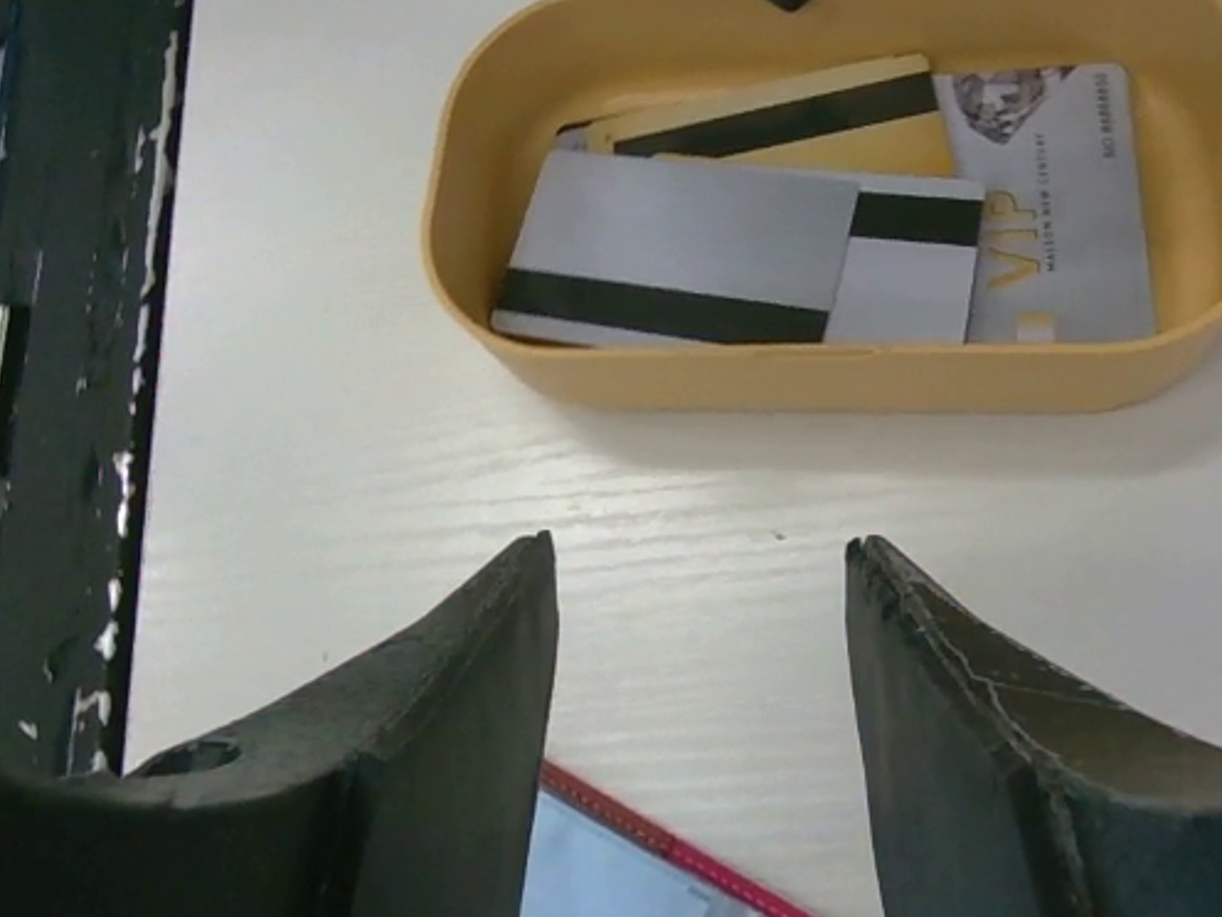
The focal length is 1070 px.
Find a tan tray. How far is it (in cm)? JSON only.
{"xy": [617, 48], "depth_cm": 28.3}
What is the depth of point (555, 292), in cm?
27.2
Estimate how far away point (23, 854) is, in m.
0.04
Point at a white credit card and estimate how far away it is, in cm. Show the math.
Pixel: (1038, 122)
Edge pixels: (986, 213), (1138, 195)
Apparent span = sqrt((1138 - 986)**2 + (213 - 195)**2) = 153 px
True span ~ 3.7 cm
Distance from the camera = focal length * true span / apparent span = 1070 * 3.7 / 153 = 25.9 cm
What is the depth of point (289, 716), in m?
0.09
